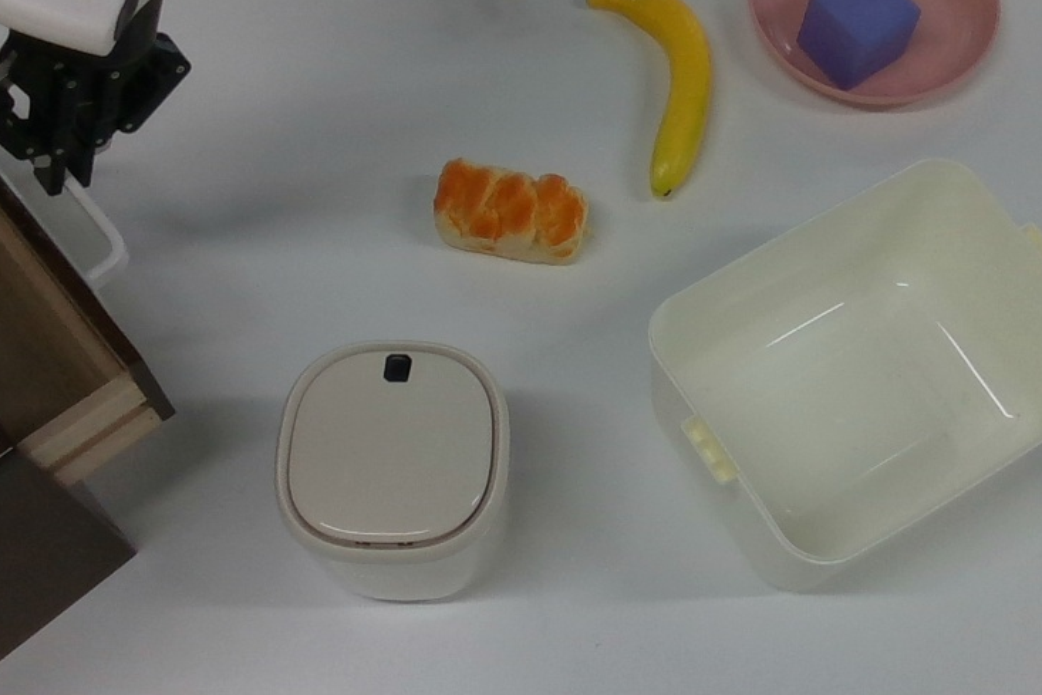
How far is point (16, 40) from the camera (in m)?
0.657
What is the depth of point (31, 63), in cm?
66.4
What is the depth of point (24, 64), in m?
0.664
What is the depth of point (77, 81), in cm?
68.5
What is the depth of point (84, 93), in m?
0.708
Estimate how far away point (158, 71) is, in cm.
73.7
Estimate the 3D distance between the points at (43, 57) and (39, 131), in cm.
8.2
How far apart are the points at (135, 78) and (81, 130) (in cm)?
4.4
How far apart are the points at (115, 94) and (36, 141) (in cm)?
5.3
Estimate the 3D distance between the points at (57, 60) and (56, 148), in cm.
8.9
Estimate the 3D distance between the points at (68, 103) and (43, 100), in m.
0.013
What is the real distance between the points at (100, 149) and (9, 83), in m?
0.092
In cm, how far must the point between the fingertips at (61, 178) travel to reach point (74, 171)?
0.9
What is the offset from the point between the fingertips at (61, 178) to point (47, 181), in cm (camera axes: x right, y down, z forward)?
-0.1, 0.3, -1.7
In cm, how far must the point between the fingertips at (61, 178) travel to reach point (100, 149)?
3.3
